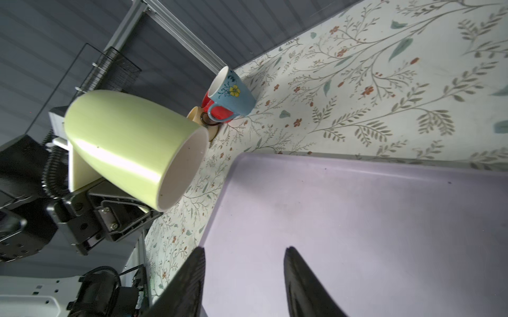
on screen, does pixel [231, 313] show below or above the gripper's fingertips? Below.
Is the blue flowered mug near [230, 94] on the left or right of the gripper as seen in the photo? Left.
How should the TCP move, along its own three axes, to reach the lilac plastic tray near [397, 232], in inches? 5.3 in to the right, then 1.5 in down, then 1.8 in forward.
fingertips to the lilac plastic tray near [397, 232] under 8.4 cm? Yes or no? No.
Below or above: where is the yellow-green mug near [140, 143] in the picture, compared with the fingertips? Above.
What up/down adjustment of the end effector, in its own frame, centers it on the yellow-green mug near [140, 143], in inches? 1.3 in up.
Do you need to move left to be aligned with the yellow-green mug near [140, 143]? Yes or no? Yes.
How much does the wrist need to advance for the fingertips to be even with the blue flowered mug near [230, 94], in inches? 14.4 in.
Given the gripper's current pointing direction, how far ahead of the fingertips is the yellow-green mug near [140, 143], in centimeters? 6.4 cm.
